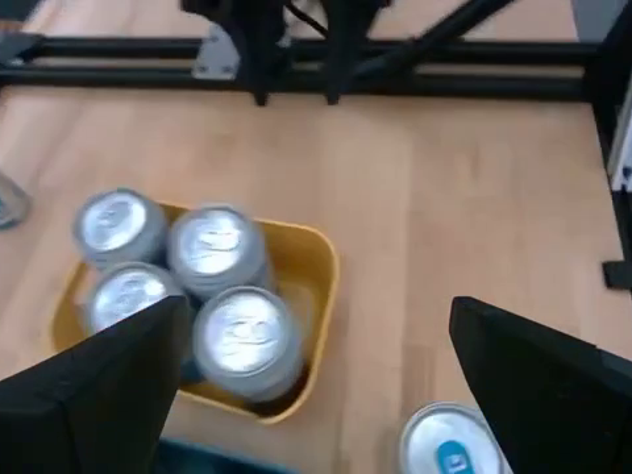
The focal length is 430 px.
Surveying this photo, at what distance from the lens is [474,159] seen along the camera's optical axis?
0.448 meters

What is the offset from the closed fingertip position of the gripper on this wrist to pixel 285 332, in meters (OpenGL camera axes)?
(-0.022, -0.036, -0.140)

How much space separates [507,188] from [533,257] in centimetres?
7.5

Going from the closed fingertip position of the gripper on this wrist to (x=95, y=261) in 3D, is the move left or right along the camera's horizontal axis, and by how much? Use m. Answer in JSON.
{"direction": "left", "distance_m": 0.156}

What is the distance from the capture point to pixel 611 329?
14.14 inches

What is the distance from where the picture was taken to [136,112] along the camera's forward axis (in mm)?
515

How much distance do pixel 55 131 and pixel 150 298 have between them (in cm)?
37.2

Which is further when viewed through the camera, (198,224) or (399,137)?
(399,137)

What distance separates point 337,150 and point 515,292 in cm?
22.3

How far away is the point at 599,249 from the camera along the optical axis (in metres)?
0.393

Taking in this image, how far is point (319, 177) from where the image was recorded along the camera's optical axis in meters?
0.449

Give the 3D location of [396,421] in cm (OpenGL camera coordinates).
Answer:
(6.3, -14.4, -33.4)

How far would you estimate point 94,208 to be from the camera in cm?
29.7

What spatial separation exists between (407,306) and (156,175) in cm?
30.1

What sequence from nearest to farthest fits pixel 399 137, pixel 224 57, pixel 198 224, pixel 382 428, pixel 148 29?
pixel 198 224, pixel 382 428, pixel 399 137, pixel 224 57, pixel 148 29

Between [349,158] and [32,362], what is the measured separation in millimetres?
366

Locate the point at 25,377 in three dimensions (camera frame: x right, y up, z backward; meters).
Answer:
(-0.044, -0.021, -0.061)

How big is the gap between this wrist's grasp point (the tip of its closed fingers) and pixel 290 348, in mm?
148

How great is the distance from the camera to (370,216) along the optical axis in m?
0.423

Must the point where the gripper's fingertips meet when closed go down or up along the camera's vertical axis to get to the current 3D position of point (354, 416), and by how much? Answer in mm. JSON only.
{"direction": "down", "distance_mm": 122}

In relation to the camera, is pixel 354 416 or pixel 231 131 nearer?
pixel 354 416

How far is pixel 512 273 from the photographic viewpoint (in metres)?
0.387

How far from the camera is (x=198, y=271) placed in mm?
270

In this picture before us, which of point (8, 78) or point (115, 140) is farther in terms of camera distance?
point (8, 78)

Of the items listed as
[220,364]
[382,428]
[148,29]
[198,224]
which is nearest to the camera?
[220,364]

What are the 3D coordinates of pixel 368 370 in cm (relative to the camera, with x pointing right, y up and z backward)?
(4.2, -11.0, -35.4)

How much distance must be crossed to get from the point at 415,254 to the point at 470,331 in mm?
306
